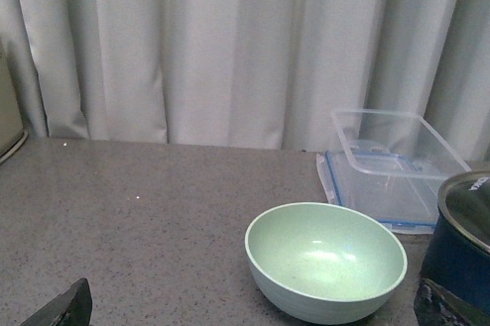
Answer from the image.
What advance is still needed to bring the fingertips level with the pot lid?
23.7 centimeters
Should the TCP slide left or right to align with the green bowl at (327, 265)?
right
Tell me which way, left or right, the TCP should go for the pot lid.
right
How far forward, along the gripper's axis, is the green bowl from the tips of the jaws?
23.4 centimeters
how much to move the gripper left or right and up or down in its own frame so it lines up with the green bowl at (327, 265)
right 10.6 centimeters / down 18.4 centimeters
